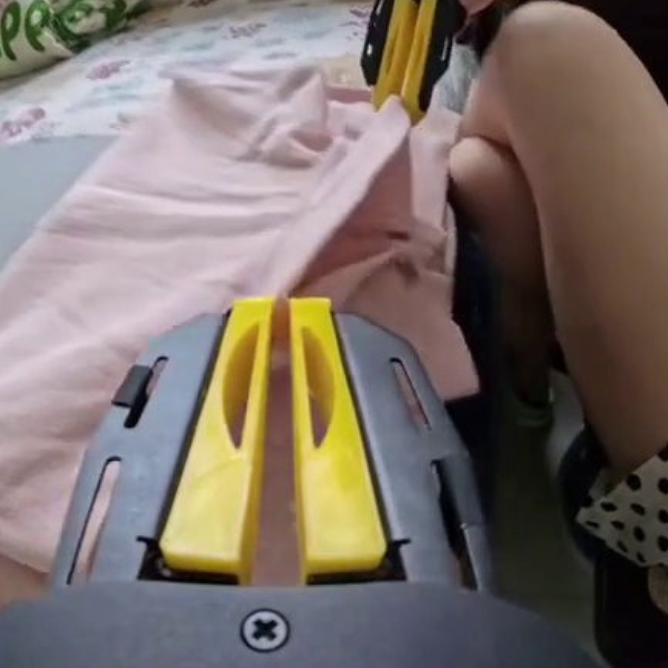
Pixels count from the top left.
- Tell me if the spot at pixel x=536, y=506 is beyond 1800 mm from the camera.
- no
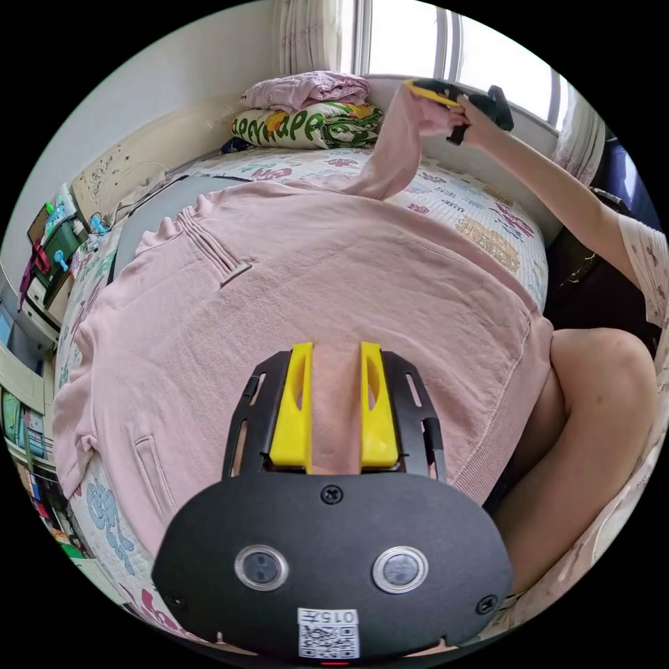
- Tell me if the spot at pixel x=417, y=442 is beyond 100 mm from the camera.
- no
